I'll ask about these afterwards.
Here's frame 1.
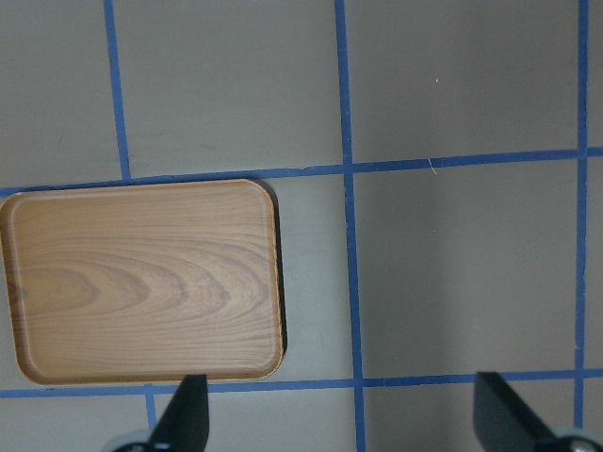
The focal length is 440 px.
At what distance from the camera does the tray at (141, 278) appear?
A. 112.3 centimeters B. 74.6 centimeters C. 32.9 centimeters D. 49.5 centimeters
D.
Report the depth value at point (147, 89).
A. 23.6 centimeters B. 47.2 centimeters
B.
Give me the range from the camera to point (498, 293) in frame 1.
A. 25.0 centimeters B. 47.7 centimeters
B.
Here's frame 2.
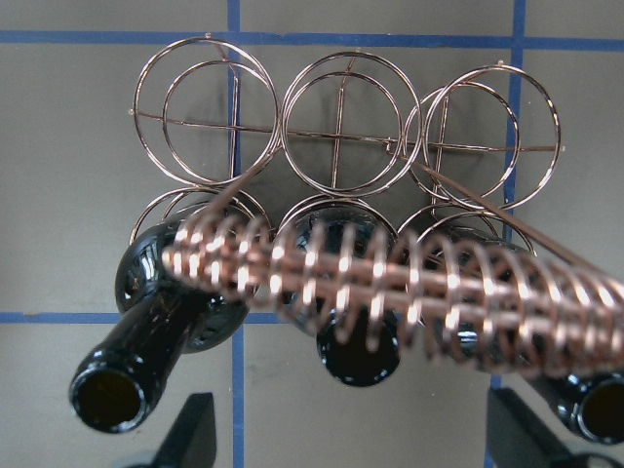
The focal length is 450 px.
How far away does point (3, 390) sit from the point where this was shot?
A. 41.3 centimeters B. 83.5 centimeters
A.
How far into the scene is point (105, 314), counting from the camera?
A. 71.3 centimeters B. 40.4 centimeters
B.
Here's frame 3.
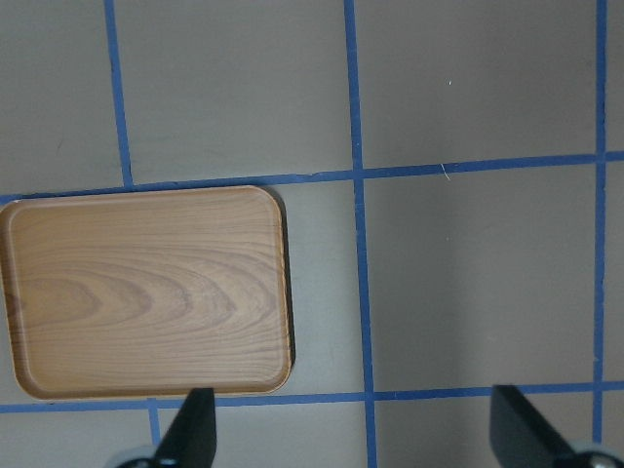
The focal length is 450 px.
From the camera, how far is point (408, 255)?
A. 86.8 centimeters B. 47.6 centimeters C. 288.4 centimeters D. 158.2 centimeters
B.
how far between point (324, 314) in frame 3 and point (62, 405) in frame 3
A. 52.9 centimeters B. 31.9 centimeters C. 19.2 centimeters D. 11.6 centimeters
B.
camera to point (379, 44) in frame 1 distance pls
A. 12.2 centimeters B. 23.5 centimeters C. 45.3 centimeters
C.
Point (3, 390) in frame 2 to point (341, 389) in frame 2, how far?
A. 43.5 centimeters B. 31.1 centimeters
B.
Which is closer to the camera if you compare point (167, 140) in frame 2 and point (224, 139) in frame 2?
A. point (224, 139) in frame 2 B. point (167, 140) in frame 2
B.
